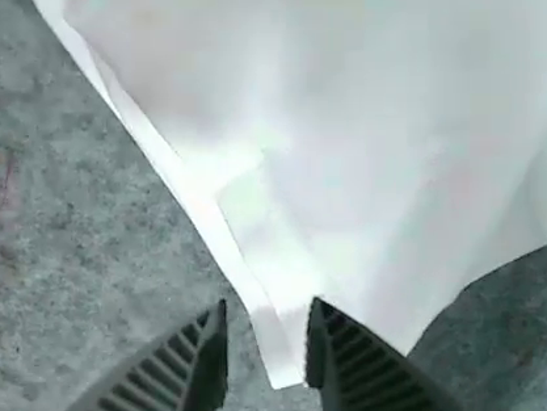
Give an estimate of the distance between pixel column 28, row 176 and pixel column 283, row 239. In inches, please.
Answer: The distance is about 3 inches.
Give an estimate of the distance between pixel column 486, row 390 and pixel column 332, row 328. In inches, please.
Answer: The distance is about 5 inches.
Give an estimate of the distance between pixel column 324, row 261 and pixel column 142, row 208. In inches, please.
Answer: The distance is about 2 inches.
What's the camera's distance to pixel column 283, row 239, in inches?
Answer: Estimated at 7 inches.
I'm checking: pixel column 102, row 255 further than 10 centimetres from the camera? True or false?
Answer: true
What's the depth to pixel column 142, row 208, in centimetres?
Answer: Maybe 16 centimetres.
